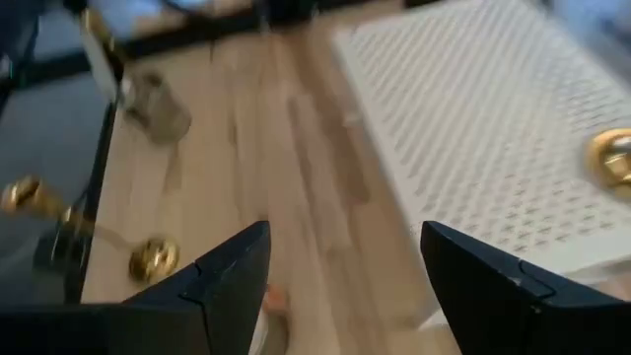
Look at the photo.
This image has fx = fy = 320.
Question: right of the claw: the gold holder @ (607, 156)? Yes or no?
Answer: Yes.

